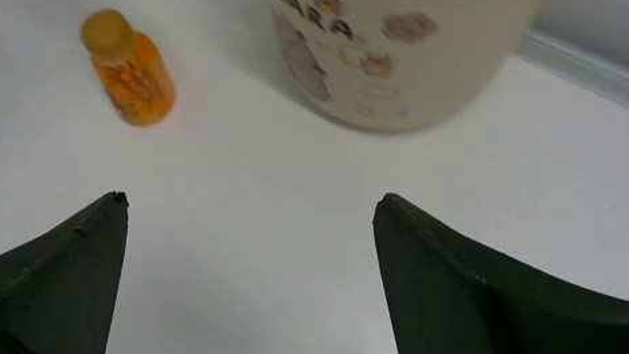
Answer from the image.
1. Would nudging the camera rightward bring the bottle at x=125, y=58 closer to the middle of the view?
A. no
B. yes
A
2. To push the bottle at x=125, y=58 toward the gripper, which side of it should your hand go on, left or right, as seen from the camera?
A. left
B. right
A
